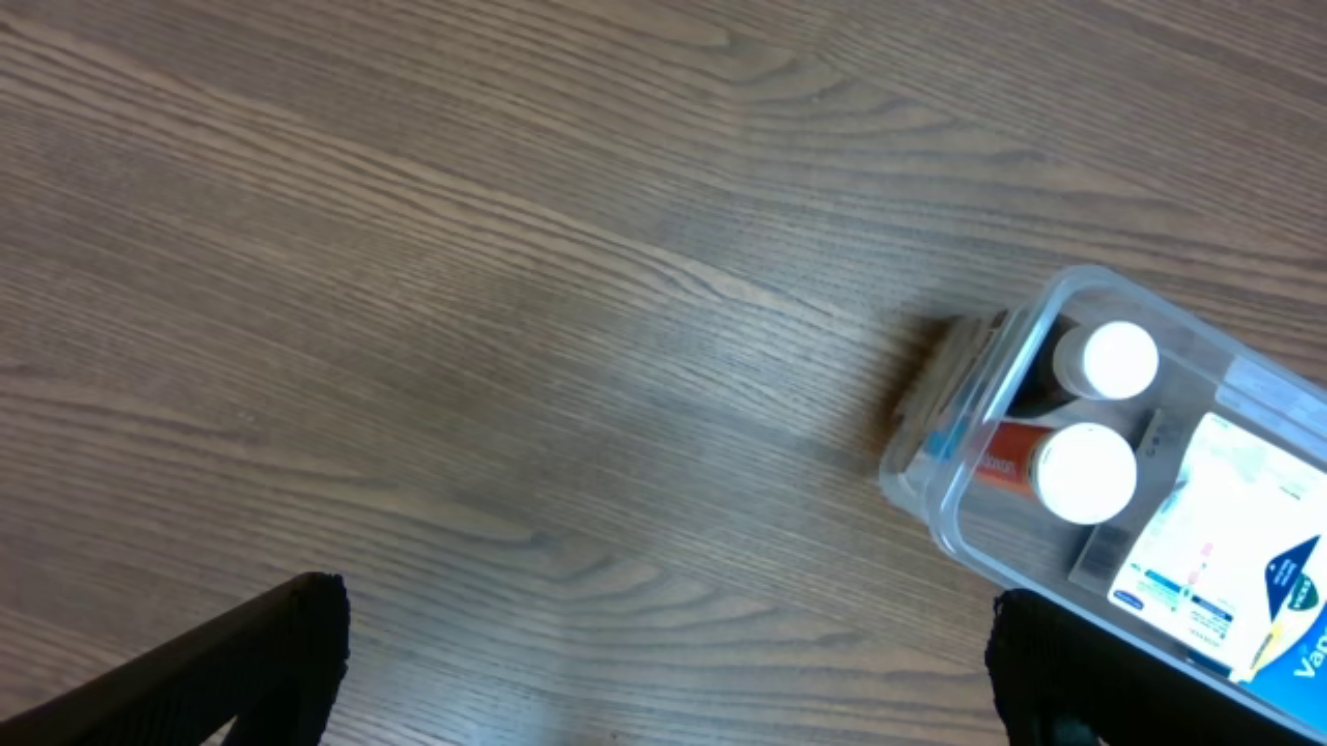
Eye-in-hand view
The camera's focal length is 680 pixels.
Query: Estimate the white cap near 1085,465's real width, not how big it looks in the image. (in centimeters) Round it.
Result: 3 centimeters.
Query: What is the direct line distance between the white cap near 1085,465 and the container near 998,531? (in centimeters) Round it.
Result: 16 centimeters.
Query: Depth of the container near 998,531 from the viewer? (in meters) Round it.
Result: 0.37 meters.
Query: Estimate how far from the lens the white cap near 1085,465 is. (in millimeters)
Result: 224 millimeters.
